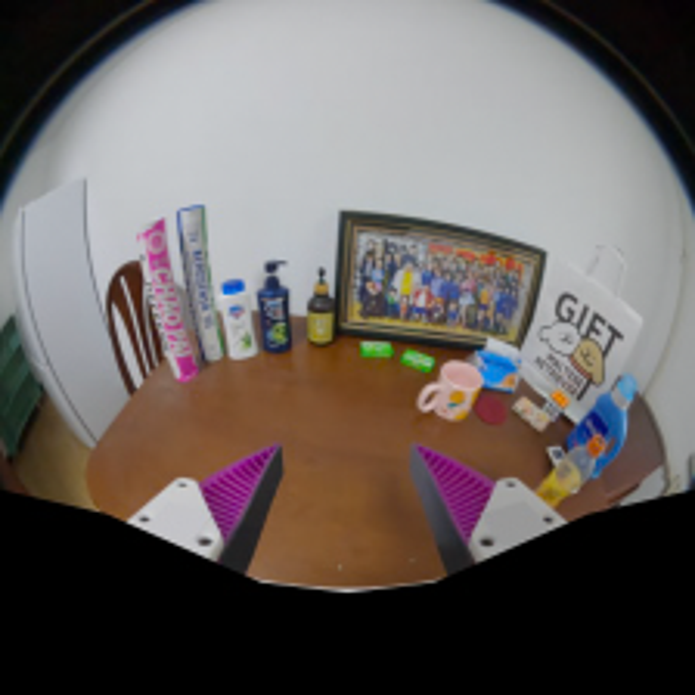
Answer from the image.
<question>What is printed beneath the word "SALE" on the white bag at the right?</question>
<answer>The bag reads "GIFT", above cartoon dogs.</answer>
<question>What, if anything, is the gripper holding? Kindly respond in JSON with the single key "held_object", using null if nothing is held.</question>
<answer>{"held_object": null}</answer>
<question>As seen in the photo, which lies farther from the camera: the blue label near (237,318) or the point near (460,389)?</question>
<answer>The blue label.</answer>
<question>Can you tell how far the surface at (228,414) is from the camera? Round it.</question>
<answer>Roughly 21 inches.</answer>
<question>Say the depth of the plain white wall near (373,125). Round it.</question>
<answer>Roughly 21 inches.</answer>
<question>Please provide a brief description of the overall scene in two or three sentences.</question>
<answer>A brown wooden table stands before a plain white wall, with assorted household items arranged around its far edge. These include long upright boxes, several bottles, a framed group photograph, a mug and a white bag. A chair and a tall white object are visible on the left.</answer>
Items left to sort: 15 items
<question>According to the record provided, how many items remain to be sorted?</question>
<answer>There are 15 items left to sort.</answer>
<question>What's the distance to the round brown wooden table near (311,420) from the camera position? Round it.</question>
<answer>Roughly 21 inches.</answer>
